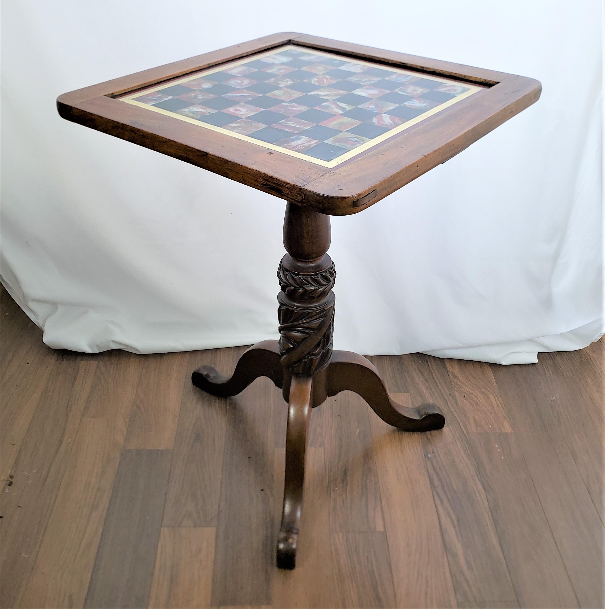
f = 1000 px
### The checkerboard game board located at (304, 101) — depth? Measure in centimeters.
138.0

